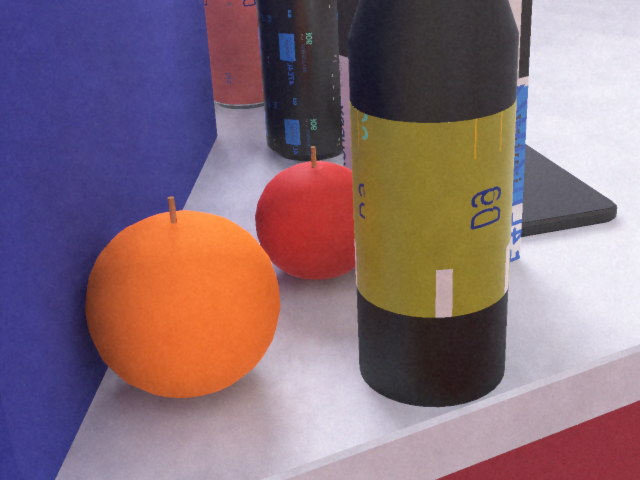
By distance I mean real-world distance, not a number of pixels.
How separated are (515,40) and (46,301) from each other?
0.186 m

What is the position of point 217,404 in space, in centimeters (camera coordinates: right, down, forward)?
(-4.1, 6.5, 36.9)

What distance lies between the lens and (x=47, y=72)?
1.091 feet

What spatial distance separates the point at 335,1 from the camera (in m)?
0.572

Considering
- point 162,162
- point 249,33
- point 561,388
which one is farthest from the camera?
point 249,33

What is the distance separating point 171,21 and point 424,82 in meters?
0.265

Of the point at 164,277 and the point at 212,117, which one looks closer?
the point at 164,277

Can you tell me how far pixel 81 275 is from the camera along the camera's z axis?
1.197ft

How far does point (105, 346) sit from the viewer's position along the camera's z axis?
1.142 feet

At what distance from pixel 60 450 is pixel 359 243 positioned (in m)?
0.133

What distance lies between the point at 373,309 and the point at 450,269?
3.7cm

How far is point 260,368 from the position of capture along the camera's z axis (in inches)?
15.39

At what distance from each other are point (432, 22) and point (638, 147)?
352 mm

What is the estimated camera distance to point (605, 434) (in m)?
1.495

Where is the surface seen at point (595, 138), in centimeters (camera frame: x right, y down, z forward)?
(18.6, -6.8, 62.7)

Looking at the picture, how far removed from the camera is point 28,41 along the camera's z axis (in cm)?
31.5

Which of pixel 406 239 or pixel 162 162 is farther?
pixel 162 162

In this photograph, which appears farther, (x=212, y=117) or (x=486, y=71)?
(x=212, y=117)

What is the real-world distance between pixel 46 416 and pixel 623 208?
13.37 inches

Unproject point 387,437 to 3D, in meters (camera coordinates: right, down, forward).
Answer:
(0.025, 0.073, 0.346)

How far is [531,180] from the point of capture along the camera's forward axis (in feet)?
1.782

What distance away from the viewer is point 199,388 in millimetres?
352

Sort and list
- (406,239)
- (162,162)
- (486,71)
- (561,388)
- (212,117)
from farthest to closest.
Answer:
(212,117) → (162,162) → (561,388) → (406,239) → (486,71)
